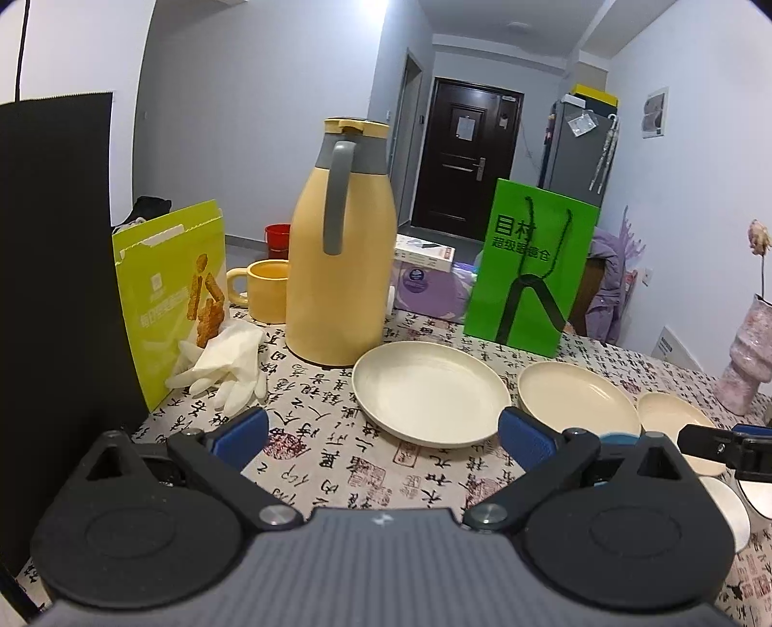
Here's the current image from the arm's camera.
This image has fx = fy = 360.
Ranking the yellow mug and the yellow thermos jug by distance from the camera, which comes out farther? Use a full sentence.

Looking at the yellow mug and the yellow thermos jug, the one further back is the yellow mug.

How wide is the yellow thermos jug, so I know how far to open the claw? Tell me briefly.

For the yellow thermos jug, the width is 12.8cm.

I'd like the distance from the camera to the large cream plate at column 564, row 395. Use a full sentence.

The range from the camera to the large cream plate at column 564, row 395 is 48.2cm.

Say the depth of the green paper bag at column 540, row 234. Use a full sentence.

The z-distance from the camera to the green paper bag at column 540, row 234 is 51.4cm.

